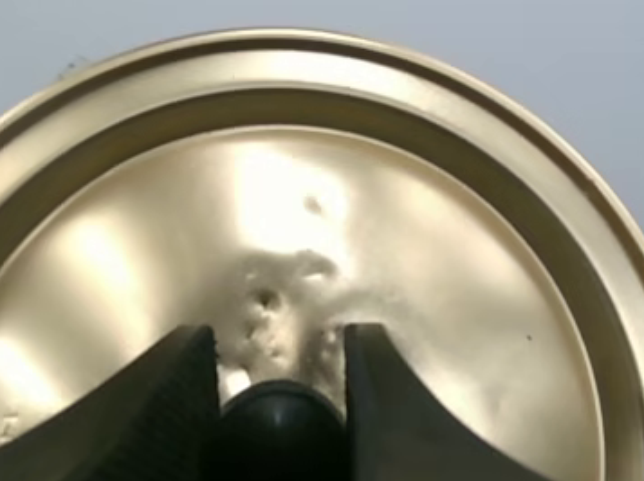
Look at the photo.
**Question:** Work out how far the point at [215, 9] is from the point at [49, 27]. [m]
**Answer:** Somewhere around 0.080 m.

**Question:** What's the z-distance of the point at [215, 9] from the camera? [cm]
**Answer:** Close to 35.1 cm.

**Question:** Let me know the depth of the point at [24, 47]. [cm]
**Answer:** The point at [24, 47] sits about 34.3 cm away.

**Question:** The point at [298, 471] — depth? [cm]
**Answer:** Its depth is about 11.7 cm.

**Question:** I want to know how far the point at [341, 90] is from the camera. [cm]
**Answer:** About 16.6 cm.

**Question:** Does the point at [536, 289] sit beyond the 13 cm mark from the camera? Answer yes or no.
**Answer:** Yes

